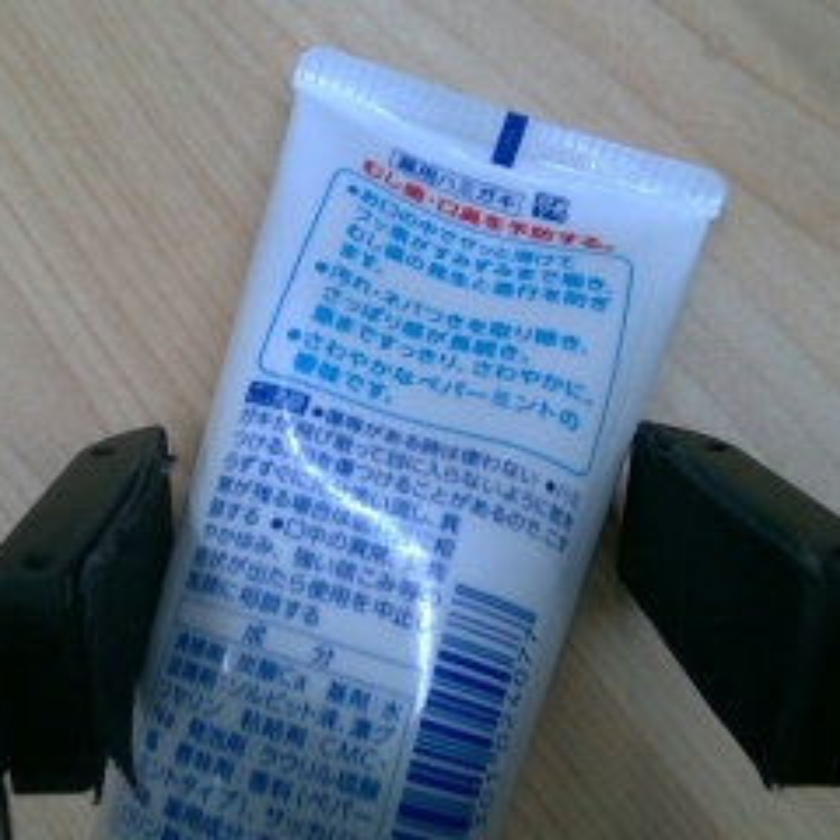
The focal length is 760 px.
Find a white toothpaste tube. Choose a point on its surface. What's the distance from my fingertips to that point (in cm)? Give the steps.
Where the fingertips would meet: at (394, 478), depth ~ 11.2 cm
White toothpaste tube: at (481, 236), depth ~ 9.9 cm
Ahead = object depth - fingertip depth = 9.9 - 11.2 = -1.3 cm
Right of the fingertips ~ 1.0 cm
Down from the fingertips ~ -3.2 cm
Straight-line distance = sqrt(ahead**2 + right**2 + down**2) = sqrt((-1.3)**2 + 1.0**2 + (-3.2)**2) = 3.6 cm
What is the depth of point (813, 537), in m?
0.066
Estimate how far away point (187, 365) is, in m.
0.111
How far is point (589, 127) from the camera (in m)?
0.113
